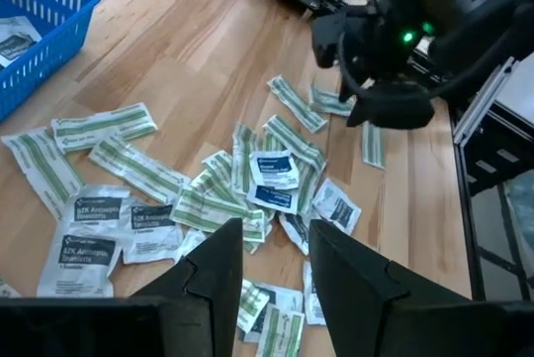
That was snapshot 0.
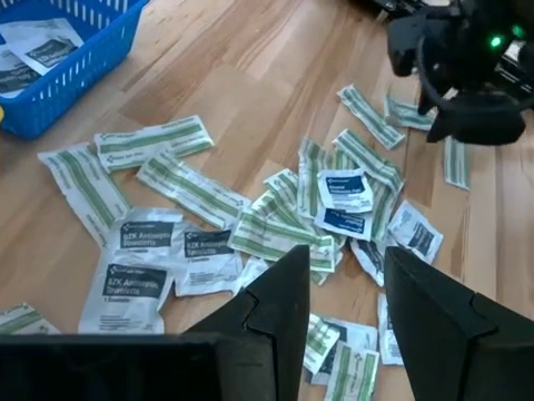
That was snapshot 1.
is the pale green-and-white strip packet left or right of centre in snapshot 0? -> left
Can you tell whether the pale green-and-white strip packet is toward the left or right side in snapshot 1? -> left
